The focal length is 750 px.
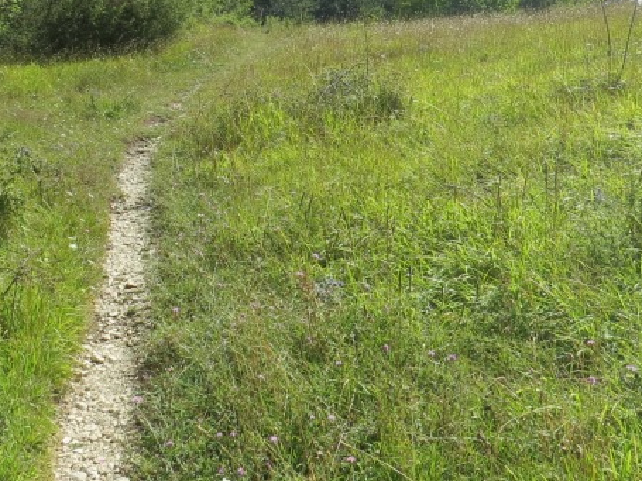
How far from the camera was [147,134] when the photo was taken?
12.2m

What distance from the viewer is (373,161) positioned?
7.84 metres

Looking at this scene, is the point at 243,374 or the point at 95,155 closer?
the point at 243,374

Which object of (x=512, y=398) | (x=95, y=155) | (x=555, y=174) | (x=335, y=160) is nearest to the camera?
(x=512, y=398)

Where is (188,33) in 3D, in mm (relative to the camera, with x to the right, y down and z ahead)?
(-4570, -7149, 24887)

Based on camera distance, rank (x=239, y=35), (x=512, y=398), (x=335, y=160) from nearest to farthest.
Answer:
(x=512, y=398) < (x=335, y=160) < (x=239, y=35)

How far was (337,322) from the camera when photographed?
512 cm

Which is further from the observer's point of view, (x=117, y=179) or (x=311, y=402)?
(x=117, y=179)

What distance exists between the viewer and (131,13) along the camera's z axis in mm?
21239

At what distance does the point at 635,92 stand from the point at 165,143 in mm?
6416

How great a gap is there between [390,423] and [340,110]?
6.09m

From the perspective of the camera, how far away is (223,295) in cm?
593

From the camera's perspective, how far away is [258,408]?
4.49 metres

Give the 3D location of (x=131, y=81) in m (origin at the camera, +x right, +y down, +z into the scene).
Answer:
(-4.42, -3.71, 16.82)

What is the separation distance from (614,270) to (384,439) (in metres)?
2.02

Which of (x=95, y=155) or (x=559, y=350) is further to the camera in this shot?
(x=95, y=155)

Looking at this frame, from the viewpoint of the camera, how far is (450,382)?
173 inches

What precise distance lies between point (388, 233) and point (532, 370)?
79.0 inches

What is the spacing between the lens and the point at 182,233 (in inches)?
288

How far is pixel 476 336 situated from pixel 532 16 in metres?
12.7

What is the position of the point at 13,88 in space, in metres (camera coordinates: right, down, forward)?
(-6.44, -3.17, 14.78)

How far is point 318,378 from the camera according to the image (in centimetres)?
467

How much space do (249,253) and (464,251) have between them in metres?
1.87
